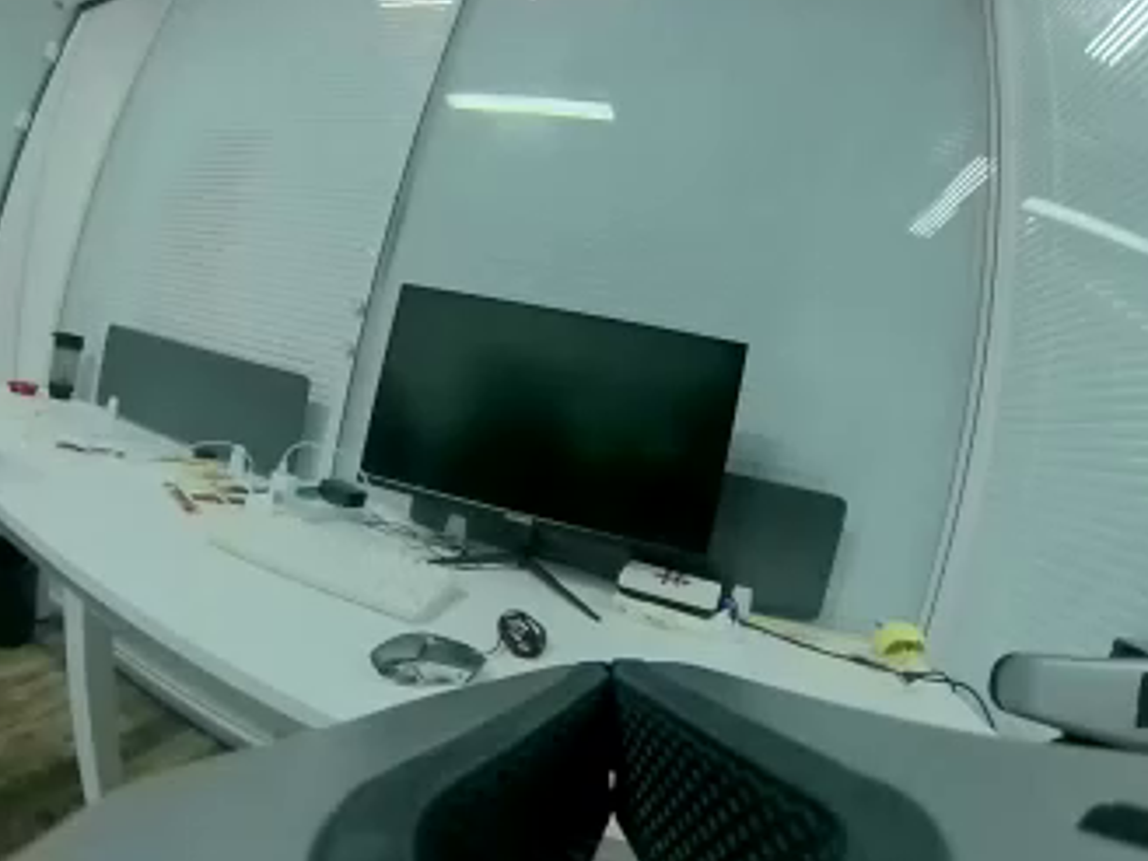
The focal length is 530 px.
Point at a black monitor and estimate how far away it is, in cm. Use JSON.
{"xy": [551, 418], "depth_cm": 85.7}
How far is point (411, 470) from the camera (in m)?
0.872
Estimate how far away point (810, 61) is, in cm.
98.9
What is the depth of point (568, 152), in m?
1.051
